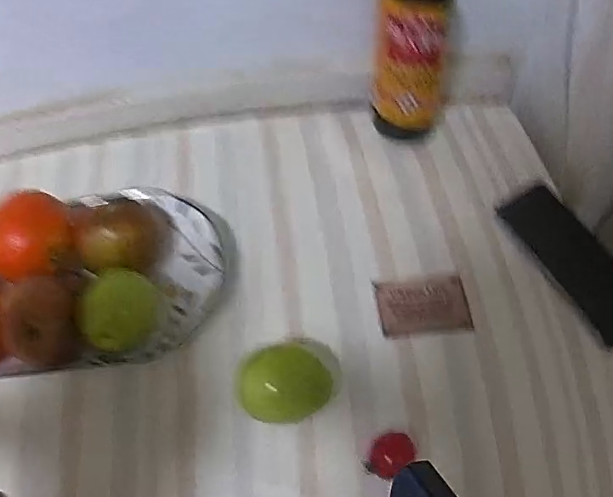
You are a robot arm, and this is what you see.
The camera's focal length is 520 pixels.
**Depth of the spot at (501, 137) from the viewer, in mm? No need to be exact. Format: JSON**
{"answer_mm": 510}

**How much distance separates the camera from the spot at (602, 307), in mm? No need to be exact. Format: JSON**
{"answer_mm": 393}

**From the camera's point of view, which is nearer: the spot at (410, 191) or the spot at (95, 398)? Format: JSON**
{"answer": "spot at (95, 398)"}

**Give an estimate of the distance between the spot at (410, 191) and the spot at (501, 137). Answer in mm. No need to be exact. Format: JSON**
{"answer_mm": 137}

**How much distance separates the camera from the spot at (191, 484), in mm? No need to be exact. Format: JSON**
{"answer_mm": 316}

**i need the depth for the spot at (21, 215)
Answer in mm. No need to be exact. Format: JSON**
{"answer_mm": 349}

